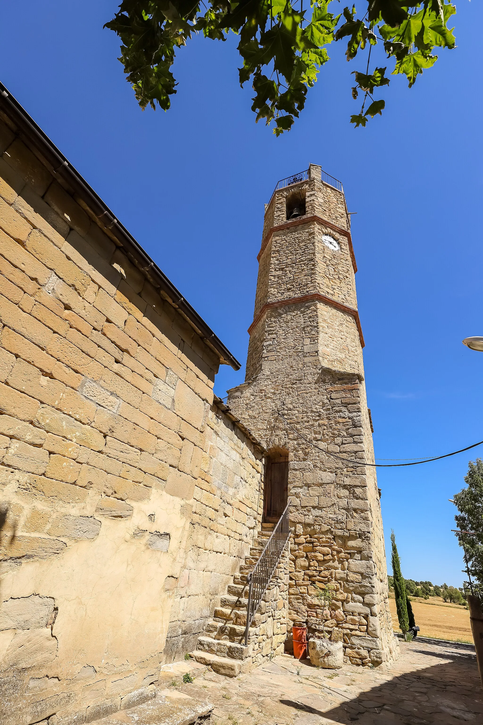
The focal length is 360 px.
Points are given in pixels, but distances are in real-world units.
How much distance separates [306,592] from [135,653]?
5.29 metres

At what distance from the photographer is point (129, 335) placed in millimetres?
3457

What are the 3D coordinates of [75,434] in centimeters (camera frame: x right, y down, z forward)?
(-130, 56, 282)

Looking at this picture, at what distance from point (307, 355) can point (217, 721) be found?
772 centimetres

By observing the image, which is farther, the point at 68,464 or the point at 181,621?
the point at 181,621

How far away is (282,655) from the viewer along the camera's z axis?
21.8ft

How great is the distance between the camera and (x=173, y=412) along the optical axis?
3914mm

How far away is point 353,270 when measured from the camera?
1374 centimetres

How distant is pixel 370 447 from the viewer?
9.94 meters

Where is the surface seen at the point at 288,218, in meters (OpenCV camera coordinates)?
(1.84, -5.68, 14.17)

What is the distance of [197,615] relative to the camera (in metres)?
5.59

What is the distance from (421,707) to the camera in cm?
463

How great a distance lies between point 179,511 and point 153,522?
403 mm

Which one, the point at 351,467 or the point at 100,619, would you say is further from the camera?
the point at 351,467

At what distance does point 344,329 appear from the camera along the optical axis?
1095 cm

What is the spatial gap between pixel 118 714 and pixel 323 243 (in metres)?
12.5

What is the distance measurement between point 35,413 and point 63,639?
1.60 metres

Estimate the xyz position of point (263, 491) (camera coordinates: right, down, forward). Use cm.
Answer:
(54, 322, 894)

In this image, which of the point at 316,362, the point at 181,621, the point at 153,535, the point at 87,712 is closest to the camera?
the point at 87,712

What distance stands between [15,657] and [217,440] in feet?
15.0

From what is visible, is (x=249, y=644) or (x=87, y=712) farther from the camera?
(x=249, y=644)

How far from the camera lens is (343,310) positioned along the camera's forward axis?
11297mm

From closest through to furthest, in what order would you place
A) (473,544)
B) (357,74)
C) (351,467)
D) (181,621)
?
1. (357,74)
2. (181,621)
3. (351,467)
4. (473,544)
